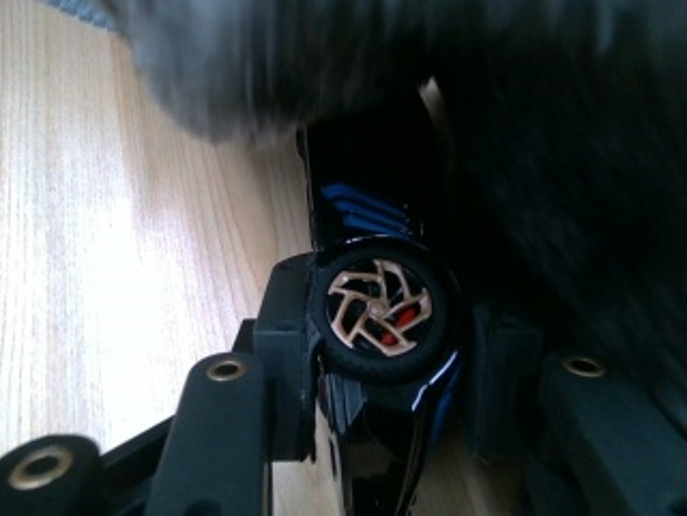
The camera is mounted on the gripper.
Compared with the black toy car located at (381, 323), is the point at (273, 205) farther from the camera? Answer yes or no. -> yes
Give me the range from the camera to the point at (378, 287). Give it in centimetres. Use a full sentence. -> The point at (378, 287) has a depth from the camera of 8.1 centimetres.
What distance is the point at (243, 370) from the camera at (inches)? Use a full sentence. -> The distance between the lens and the point at (243, 370) is 2.7 inches.
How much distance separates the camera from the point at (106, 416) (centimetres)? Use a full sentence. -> The estimated depth of the point at (106, 416) from the camera is 12.5 centimetres.
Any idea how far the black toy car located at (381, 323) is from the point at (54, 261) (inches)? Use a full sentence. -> Between the black toy car located at (381, 323) and the point at (54, 261), the distance is 4.7 inches.
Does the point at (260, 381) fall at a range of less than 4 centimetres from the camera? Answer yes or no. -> no
